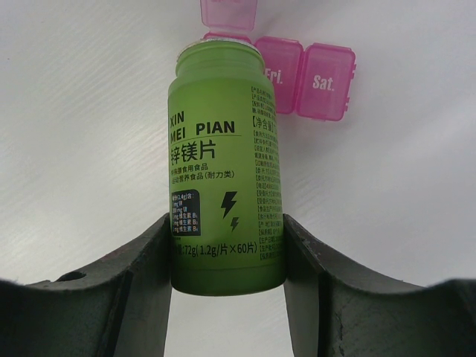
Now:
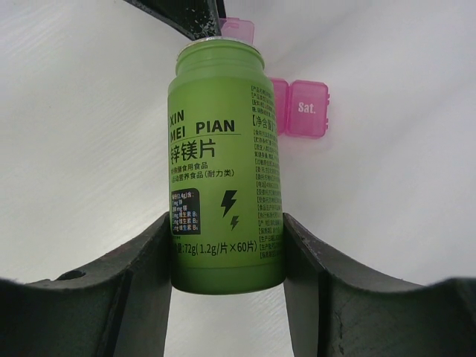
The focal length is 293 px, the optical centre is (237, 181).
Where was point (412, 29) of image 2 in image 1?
out of view
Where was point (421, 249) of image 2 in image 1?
[433, 247]
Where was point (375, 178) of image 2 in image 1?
[396, 167]
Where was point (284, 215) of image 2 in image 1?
on the gripper
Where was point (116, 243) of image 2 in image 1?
[104, 222]
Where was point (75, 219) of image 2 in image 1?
[58, 196]
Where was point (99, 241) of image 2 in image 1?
[86, 219]
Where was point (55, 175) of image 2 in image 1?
[30, 147]
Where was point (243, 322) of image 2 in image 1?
[235, 303]
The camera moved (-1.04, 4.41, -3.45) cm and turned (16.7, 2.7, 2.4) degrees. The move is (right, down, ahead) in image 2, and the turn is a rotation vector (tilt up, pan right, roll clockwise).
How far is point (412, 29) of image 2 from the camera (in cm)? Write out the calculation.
Match in image 1: out of view, so can't triangulate
Estimated depth ≈ 23.5 cm
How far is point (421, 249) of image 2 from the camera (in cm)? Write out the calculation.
Match in image 1: (433, 247)
Lens distortion: small
With the camera's turn undone = (433, 247) rotated by (-16.7, -2.7, -2.4) degrees = (439, 333)
Parallax in y = 333 - 249 = 84 px
Pixels from centre = 333 - 181 = 152 px
Depth = (focal length · move down - pixels from centre · move ahead) / parallax = (293 · 4.41 - 152 · (-3.45)) / 84 = (1292.13 - (-524.4)) / 84 = 1816.53 / 84 = 21.6 cm
